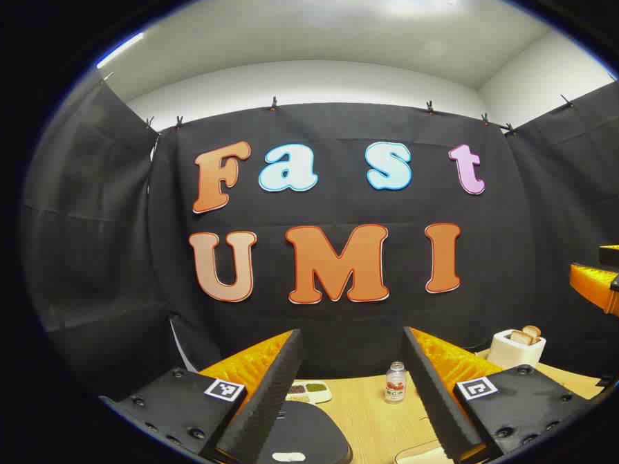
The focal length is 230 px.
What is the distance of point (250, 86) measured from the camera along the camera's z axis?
0.979 metres

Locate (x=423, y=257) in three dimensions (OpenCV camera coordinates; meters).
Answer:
(0.402, 0.105, 0.705)

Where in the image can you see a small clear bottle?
[395, 382]

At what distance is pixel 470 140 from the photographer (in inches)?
28.48

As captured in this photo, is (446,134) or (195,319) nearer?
(446,134)

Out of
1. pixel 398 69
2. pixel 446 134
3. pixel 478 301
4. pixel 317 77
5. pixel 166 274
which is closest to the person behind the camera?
pixel 478 301

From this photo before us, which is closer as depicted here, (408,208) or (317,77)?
(408,208)

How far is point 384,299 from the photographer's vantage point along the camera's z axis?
0.725 m

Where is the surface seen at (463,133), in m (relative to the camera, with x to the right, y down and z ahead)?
(0.678, -0.523, 0.733)

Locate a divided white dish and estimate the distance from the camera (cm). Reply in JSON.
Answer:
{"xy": [308, 395], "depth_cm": 57.2}

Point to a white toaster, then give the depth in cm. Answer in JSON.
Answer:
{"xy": [516, 348], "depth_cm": 35.2}

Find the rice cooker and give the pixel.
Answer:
(309,436)

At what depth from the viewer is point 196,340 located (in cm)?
89.7

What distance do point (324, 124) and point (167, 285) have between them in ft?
3.619

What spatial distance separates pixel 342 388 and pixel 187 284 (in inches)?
32.60

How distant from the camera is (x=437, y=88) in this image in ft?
4.236

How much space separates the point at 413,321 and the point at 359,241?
15.64 inches

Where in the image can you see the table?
[382, 425]

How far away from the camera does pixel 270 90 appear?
0.965m

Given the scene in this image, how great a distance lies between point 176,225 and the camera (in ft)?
3.004

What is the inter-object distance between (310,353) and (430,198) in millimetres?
838

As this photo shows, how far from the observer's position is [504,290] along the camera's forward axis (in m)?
0.593
